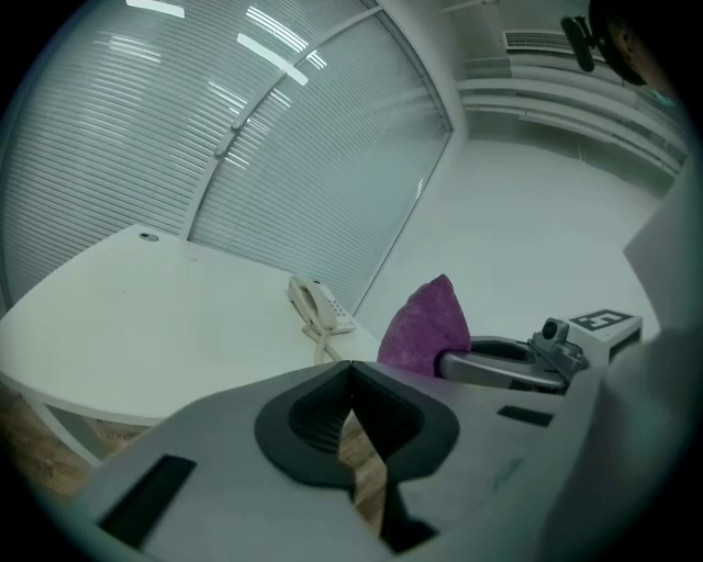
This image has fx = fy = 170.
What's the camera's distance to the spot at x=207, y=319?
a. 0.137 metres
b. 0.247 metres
b.
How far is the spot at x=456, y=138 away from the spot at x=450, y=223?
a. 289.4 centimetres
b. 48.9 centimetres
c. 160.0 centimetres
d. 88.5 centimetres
d.
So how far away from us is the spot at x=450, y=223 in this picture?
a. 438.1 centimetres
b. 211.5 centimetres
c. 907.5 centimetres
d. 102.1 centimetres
d.
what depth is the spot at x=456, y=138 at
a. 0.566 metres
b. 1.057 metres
b.
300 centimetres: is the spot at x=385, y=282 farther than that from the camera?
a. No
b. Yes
a.
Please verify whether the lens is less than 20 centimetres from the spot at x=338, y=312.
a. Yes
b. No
b.
